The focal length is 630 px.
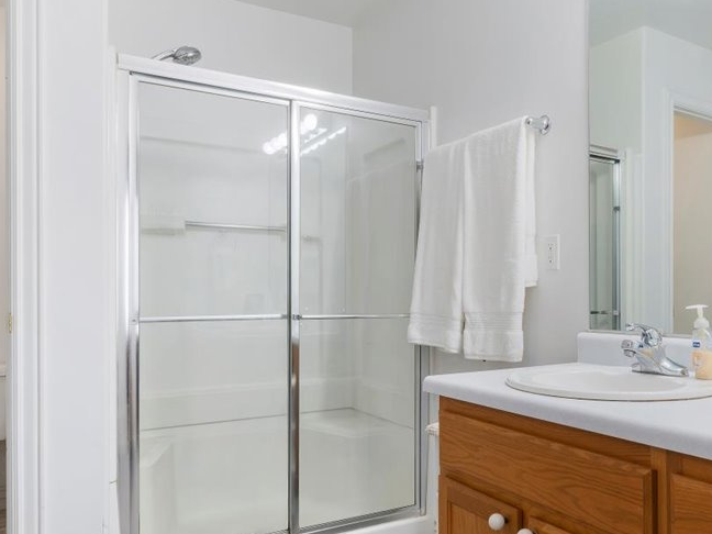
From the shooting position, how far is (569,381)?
4.88 feet

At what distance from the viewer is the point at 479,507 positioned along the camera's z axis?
134cm

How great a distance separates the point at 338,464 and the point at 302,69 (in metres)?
1.98

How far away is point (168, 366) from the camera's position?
7.74 feet

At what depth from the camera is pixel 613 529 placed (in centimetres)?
99

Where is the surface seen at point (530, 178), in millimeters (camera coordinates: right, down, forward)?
(586, -295, 2049)

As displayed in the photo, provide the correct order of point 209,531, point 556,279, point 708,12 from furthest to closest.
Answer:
point 209,531
point 556,279
point 708,12

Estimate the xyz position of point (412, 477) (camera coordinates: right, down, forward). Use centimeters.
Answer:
(25, 90, 264)

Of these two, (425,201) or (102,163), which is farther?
(425,201)

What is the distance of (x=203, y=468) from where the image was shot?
246cm

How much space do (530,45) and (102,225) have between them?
57.8 inches

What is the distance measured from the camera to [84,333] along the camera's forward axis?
6.49ft

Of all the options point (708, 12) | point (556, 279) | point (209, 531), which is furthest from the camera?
point (209, 531)

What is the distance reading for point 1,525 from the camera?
3.09 metres

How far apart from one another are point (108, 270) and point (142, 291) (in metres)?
0.27

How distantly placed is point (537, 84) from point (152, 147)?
1333 mm

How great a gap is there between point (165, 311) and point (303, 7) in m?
1.75

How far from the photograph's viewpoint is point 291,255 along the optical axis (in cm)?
249

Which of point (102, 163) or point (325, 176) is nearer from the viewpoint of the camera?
point (102, 163)

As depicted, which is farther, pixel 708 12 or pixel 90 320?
pixel 90 320

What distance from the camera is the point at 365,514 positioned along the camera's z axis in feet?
8.42

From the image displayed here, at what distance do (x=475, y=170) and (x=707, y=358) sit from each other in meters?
1.14

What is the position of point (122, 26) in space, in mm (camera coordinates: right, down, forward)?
(-999, -1056, 3080)
